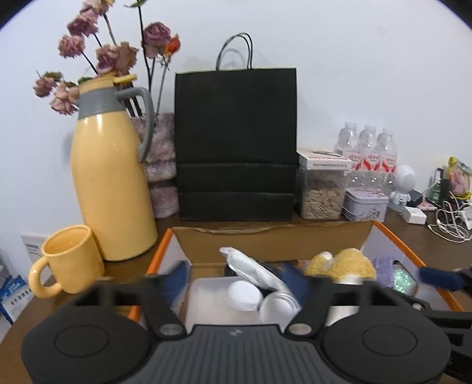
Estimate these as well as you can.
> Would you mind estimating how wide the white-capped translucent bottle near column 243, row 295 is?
33 millimetres.
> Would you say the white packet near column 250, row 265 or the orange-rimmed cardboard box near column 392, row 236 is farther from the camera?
The orange-rimmed cardboard box.
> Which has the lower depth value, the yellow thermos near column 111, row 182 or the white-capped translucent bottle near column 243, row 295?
The white-capped translucent bottle.
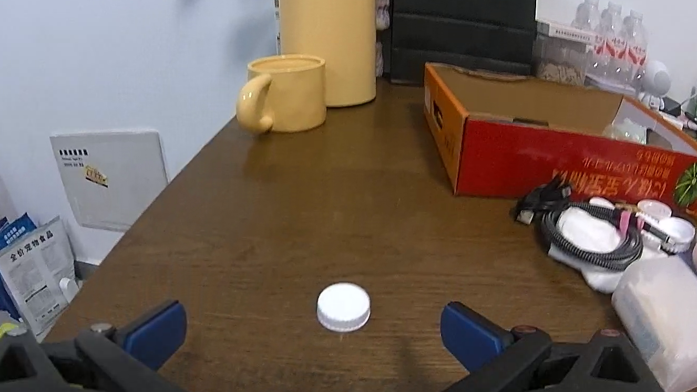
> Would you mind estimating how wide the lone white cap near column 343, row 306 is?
30 millimetres.
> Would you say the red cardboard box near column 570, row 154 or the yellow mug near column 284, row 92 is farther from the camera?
The yellow mug.
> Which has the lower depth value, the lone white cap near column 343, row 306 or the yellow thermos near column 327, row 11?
The lone white cap.
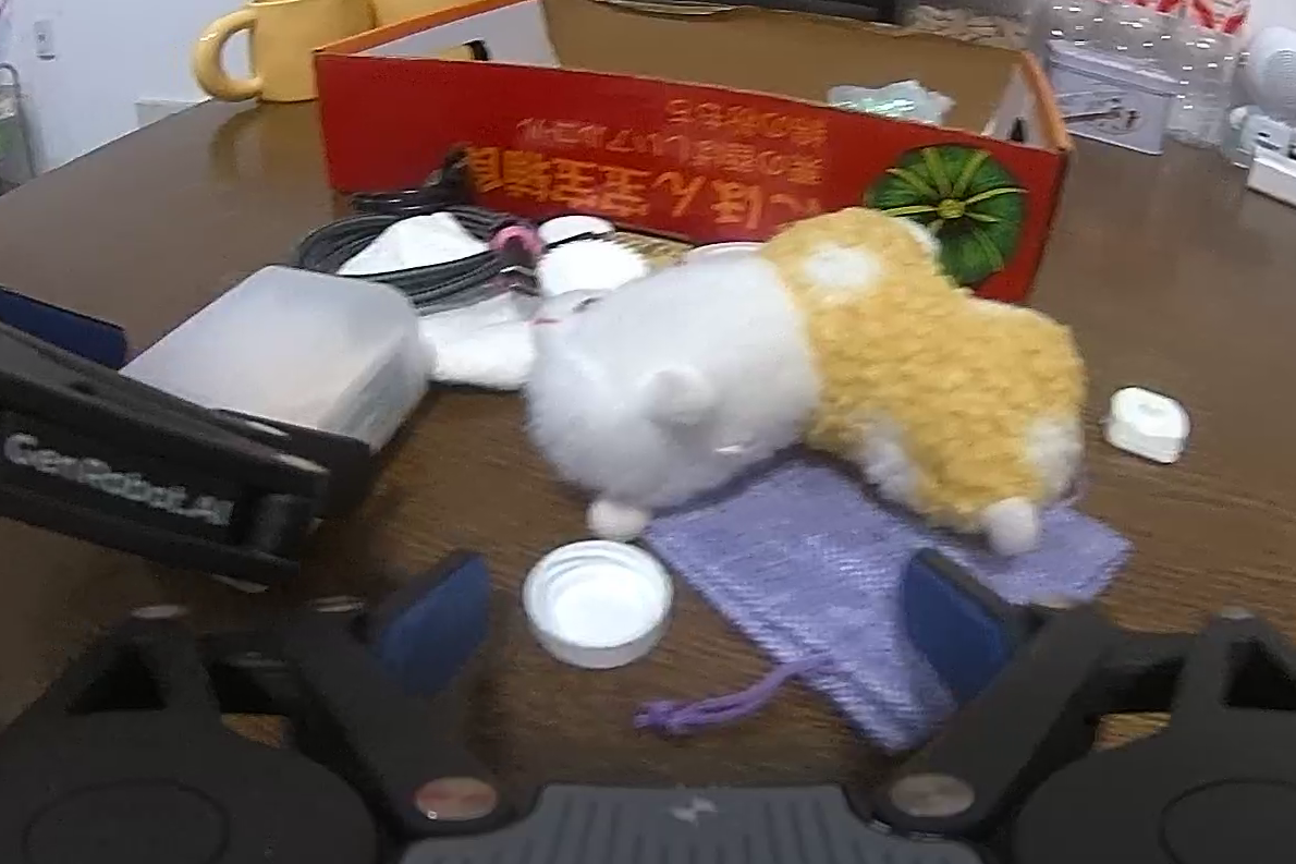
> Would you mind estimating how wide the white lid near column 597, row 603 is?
32 millimetres.
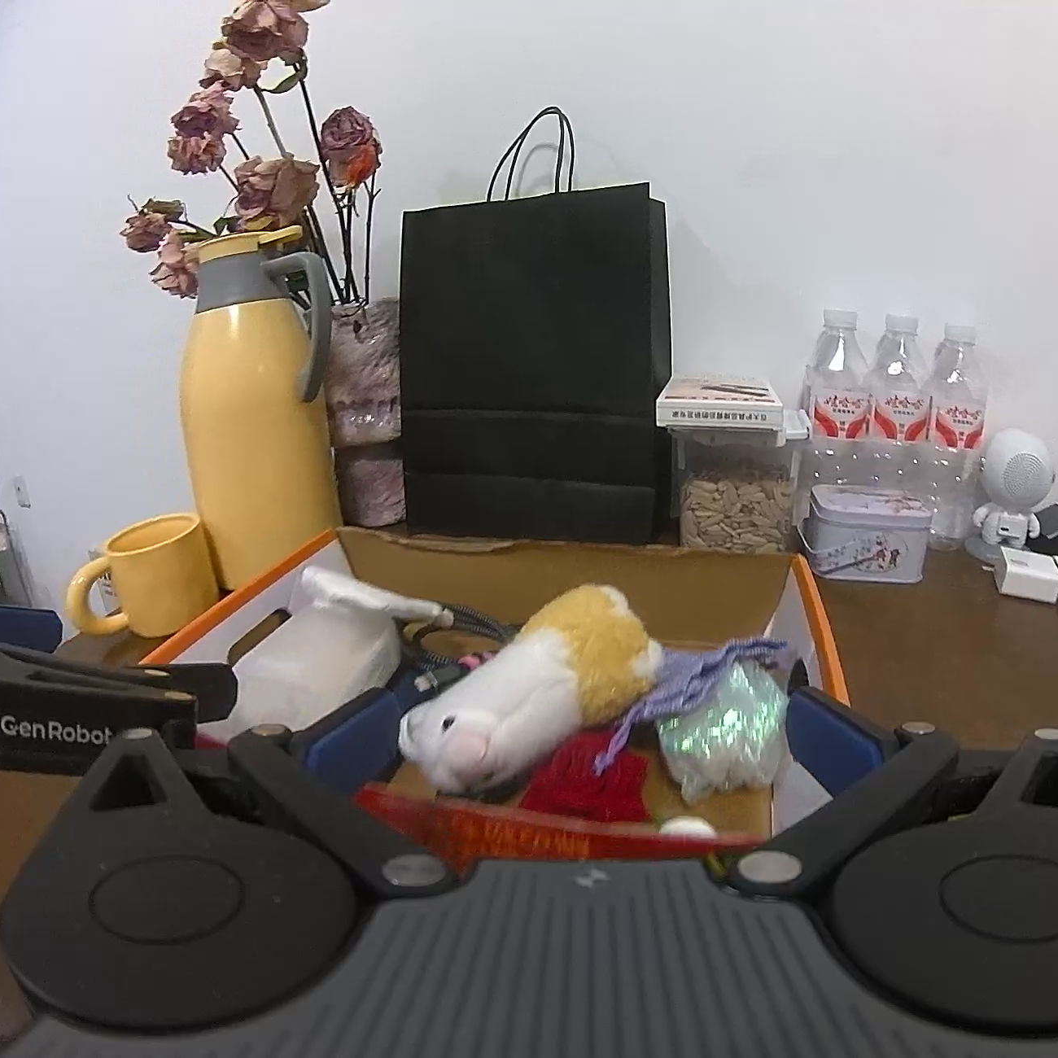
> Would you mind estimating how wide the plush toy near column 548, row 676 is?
49 millimetres.
